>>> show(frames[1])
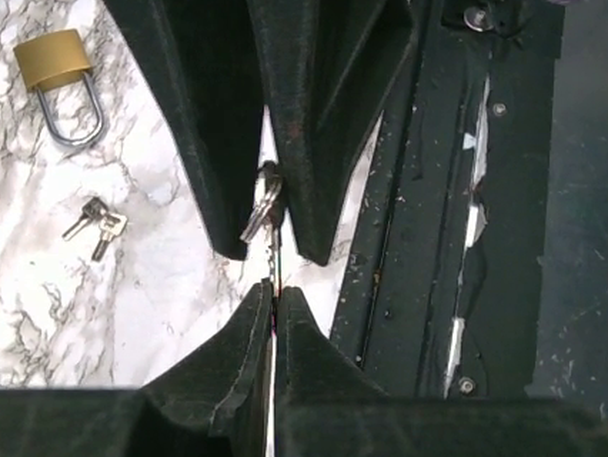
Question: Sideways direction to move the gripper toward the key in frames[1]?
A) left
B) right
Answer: A

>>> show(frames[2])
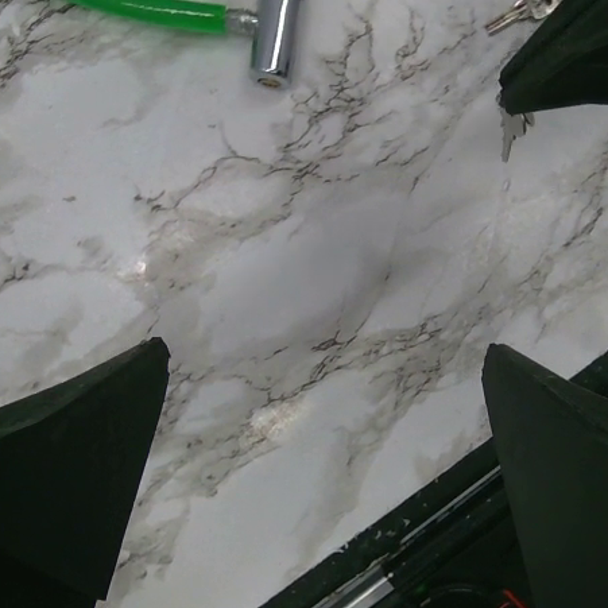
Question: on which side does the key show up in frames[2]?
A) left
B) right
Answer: B

